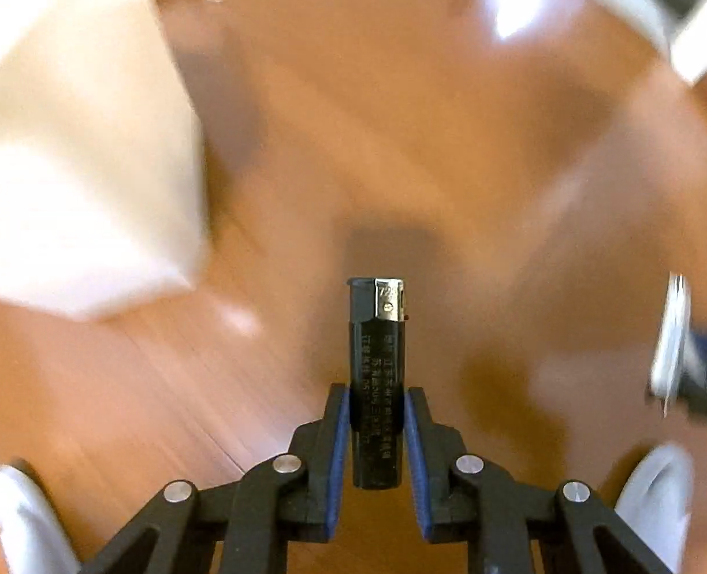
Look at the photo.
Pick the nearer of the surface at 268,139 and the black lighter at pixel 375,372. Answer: The black lighter at pixel 375,372 is nearer.
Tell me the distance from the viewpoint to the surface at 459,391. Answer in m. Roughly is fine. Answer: Approximately 0.21m.
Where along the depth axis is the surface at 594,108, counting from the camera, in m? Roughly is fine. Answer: Maybe 0.28m.
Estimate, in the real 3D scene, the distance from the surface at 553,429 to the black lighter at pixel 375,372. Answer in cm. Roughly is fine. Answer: Around 16cm.
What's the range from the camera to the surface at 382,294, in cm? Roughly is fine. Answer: Its depth is about 12cm.
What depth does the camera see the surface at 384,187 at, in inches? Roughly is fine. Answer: Estimated at 10in.
